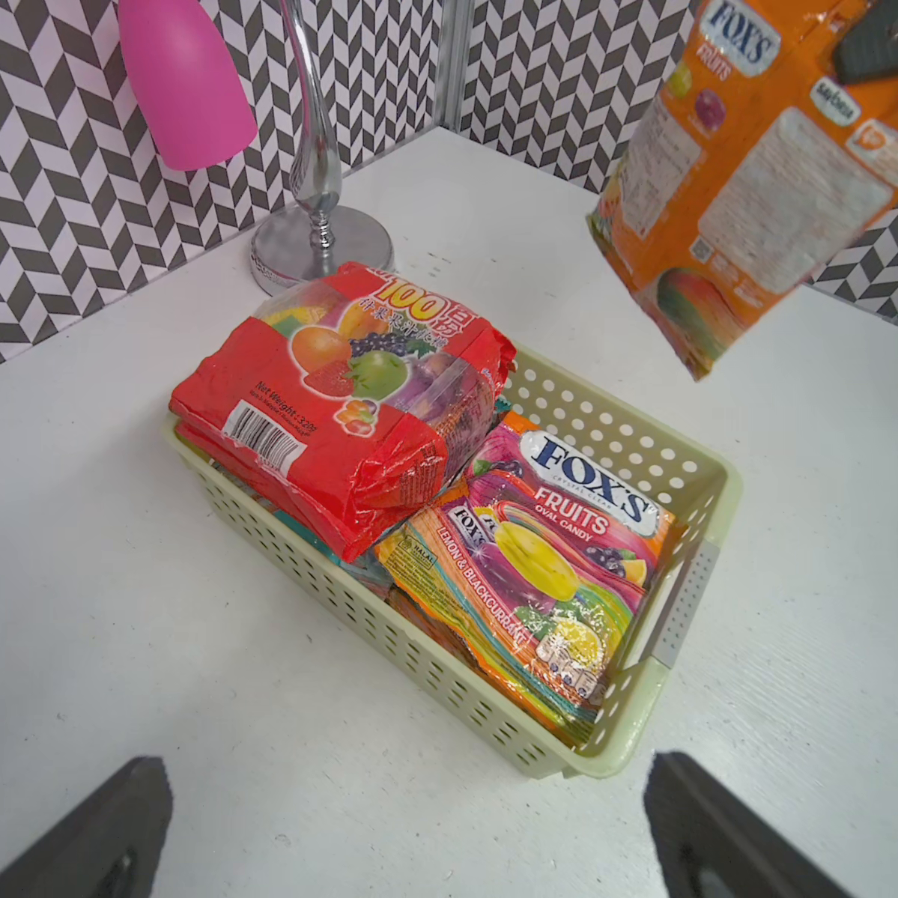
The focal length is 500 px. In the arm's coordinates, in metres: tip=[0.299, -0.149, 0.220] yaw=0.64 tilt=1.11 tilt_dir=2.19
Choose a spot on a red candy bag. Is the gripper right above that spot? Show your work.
Red candy bag: at (338, 404)
Going straight down, the gripper lands at: (367, 836)
Offset right in the picture ~ -0.018 m
Offset up in the picture ~ 0.182 m
Picture right, in the arm's axes = (cos(yaw), sin(yaw)) = (cos(0.64), sin(0.64)) = (0.802, 0.597)
Picture up, in the arm's axes = (-sin(yaw), cos(yaw)) = (-0.597, 0.802)
Move = offset right * picture right + offset up * picture up = -0.018 * (0.802, 0.597) + 0.182 * (-0.597, 0.802) = (-0.123, 0.135) m
Goal = tip + move = (0.299, -0.149) + (-0.123, 0.135) = (0.176, -0.014) m
Length of the move = sqrt((-0.123)**2 + 0.135**2) = 0.183 m
Lined up (within 0.02 m)? 0.183 >= 0.02, so no
